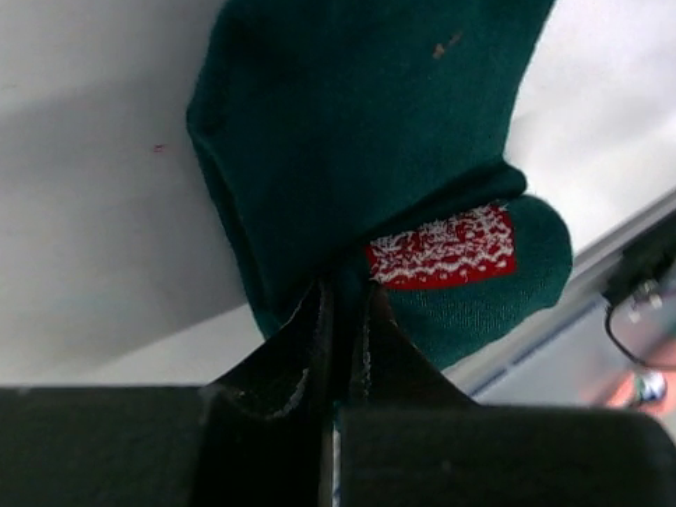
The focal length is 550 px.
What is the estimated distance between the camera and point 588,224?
0.844 ft

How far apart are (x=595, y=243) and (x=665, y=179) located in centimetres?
5.2

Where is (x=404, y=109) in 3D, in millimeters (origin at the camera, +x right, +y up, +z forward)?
(15, 33, 122)

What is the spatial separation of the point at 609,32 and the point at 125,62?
14.0 cm

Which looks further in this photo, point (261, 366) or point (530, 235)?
point (530, 235)

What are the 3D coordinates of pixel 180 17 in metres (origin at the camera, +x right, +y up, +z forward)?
(-0.025, 0.037, 0.086)

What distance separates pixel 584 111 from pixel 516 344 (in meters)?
0.171

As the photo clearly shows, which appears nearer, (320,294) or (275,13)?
(275,13)

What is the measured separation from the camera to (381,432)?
1.28 inches

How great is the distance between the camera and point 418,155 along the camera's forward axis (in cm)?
13.2

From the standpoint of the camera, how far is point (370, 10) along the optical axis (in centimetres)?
10.2

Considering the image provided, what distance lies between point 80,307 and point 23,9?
61 mm

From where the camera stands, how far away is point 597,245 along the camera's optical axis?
28.7 centimetres

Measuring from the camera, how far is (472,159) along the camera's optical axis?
14.4 centimetres

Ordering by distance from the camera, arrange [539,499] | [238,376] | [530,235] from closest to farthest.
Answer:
[539,499] → [238,376] → [530,235]

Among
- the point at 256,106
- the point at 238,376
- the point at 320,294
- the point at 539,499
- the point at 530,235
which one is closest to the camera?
the point at 539,499

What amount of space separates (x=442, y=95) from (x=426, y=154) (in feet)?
0.050

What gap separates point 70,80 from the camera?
84mm

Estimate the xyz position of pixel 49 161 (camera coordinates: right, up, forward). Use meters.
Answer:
(-0.047, 0.015, 0.090)

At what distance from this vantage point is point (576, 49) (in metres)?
0.152

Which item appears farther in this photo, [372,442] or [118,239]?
[118,239]

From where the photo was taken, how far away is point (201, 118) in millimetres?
98

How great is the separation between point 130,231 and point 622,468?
98mm
